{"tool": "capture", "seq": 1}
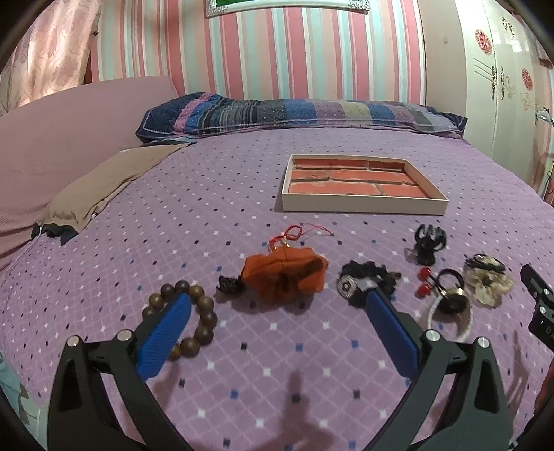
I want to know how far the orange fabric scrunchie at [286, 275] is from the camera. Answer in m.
The camera is separated from the orange fabric scrunchie at [286, 275] by 0.204 m.
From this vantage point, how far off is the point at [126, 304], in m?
Along the camera's viewing axis, the point at [126, 304] is 0.219 m out.
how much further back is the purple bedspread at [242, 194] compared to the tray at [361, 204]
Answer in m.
Seen from the camera, the purple bedspread at [242, 194] lies further off than the tray at [361, 204] by about 0.100 m.
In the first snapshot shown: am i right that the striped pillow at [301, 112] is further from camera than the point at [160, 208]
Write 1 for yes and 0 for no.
1
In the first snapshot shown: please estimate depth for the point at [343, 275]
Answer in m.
The point at [343, 275] is at a depth of 0.231 m.
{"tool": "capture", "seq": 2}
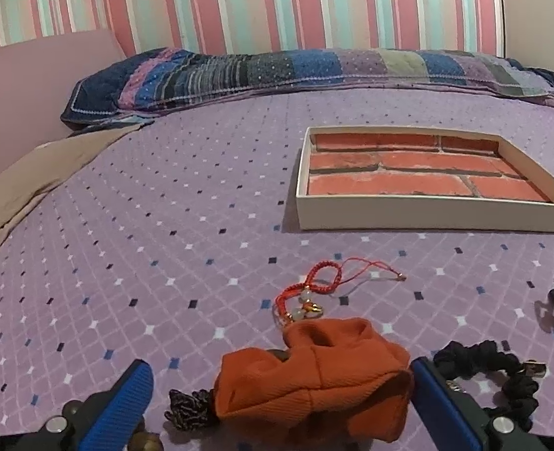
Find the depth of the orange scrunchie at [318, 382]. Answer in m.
The photo places the orange scrunchie at [318, 382] at a depth of 0.091 m.
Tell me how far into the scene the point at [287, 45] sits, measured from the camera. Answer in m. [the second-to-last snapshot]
Seen from the camera, the point at [287, 45] lies at a depth of 1.274 m.
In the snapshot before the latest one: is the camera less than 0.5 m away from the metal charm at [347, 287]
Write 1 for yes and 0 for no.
1
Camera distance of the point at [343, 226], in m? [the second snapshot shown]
Measured from the camera, the point at [343, 226] is 0.282 m away.
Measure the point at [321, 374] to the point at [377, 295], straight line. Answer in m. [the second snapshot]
The Euclidean distance from the point at [321, 374] to the point at [377, 295] measures 0.126 m.
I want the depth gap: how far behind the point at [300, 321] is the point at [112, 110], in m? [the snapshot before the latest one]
The extra depth of the point at [112, 110] over the point at [300, 321] is 0.634 m.
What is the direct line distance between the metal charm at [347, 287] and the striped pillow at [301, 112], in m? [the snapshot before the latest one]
The segment joining the metal charm at [347, 287] and the striped pillow at [301, 112] has a length of 1.101 m.
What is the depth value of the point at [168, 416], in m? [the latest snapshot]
The distance between the lens and the point at [168, 416] is 0.131 m.
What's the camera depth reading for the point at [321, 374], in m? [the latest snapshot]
The z-distance from the camera to the point at [321, 374] is 0.093 m.
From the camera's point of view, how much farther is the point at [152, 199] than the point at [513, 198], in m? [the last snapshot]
From the viewpoint, the point at [152, 199] is farther than the point at [513, 198] by approximately 0.099 m.
